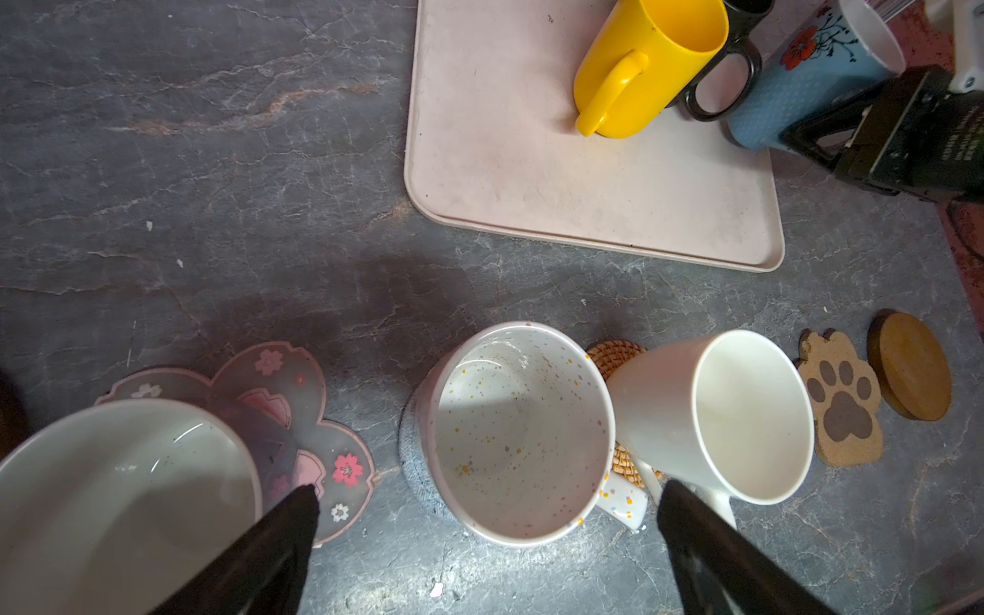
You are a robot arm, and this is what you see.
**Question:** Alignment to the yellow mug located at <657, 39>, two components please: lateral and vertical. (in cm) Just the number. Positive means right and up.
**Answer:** +12.0, +13.4

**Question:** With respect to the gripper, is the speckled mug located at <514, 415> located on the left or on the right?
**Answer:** right

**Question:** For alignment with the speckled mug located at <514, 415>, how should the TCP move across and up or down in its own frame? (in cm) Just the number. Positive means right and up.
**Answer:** +2.0, -8.3

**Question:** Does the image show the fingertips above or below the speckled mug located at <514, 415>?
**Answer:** below

